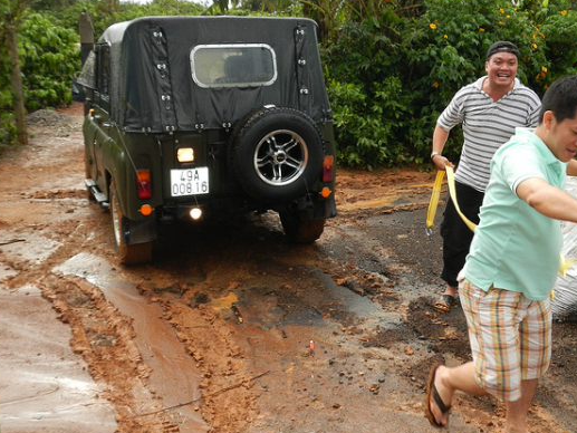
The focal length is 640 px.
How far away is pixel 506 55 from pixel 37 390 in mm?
3484

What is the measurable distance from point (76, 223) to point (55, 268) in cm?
155

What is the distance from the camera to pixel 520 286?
2.68 meters

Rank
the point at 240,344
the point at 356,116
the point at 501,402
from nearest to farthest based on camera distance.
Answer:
the point at 501,402 < the point at 240,344 < the point at 356,116

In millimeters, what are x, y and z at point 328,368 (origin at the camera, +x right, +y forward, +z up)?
(248, 3941, -936)

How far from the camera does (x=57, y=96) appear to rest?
552 inches

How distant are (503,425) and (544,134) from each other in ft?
5.11

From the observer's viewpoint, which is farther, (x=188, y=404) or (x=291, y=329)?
(x=291, y=329)

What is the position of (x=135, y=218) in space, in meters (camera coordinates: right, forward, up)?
(-1.24, 5.24, -0.01)

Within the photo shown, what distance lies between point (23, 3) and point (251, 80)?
6918 millimetres

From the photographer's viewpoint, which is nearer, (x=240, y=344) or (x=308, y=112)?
(x=240, y=344)

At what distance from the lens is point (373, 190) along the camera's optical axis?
30.6 ft

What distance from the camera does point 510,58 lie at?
4.12 metres

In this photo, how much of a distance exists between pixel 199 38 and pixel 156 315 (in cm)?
231

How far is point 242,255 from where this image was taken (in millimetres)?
6080

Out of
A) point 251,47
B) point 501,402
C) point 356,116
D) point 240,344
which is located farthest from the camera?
point 356,116

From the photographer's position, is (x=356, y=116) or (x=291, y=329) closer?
(x=291, y=329)

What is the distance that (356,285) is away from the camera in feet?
17.7

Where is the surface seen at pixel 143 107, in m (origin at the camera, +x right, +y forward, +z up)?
(-1.16, 5.19, 0.88)

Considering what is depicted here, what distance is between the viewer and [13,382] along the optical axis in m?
3.69

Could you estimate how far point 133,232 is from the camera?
17.6ft

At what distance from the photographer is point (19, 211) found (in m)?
7.88

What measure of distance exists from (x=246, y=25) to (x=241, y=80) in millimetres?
479
